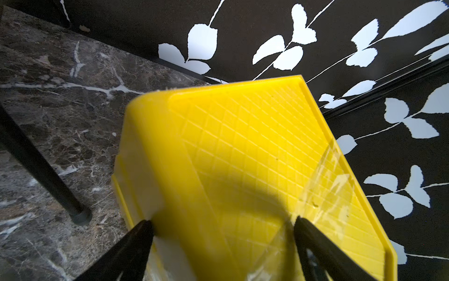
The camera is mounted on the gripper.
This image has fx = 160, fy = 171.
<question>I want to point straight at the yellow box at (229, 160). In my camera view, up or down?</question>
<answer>Up</answer>
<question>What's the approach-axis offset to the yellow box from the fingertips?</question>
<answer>Around 1.3 centimetres</answer>
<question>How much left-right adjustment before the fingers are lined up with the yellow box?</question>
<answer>Right 0.5 centimetres</answer>
